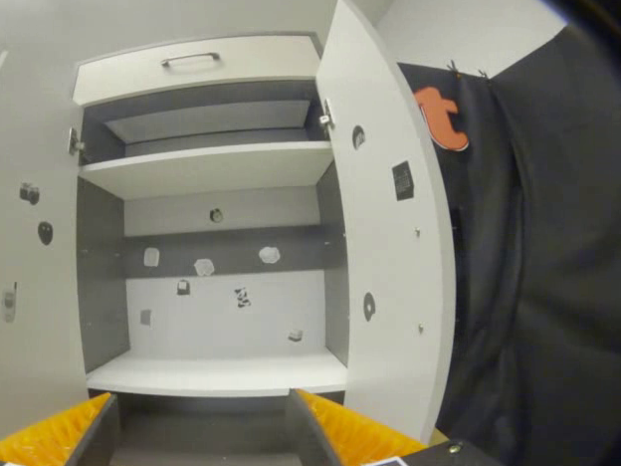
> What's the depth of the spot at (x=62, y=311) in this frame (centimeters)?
around 28.7 cm
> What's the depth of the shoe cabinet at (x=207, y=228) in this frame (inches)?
around 24.1 in
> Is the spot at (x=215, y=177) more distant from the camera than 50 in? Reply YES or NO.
NO
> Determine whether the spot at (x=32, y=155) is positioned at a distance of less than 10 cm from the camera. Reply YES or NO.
NO
